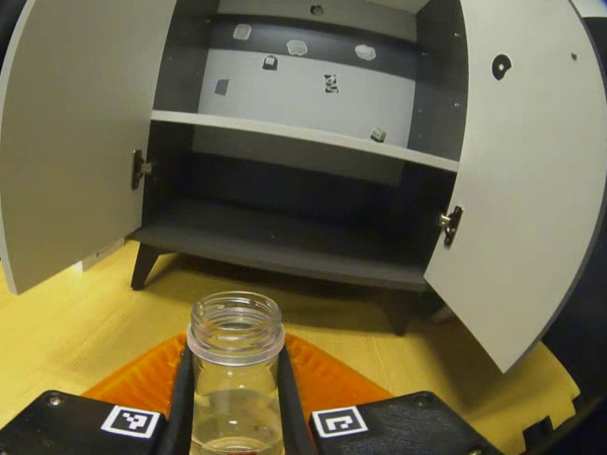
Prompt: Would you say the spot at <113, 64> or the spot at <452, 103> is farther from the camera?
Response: spot at <452, 103>

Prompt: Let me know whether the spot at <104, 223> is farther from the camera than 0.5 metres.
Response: No.

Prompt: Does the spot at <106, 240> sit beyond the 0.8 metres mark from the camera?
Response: No.

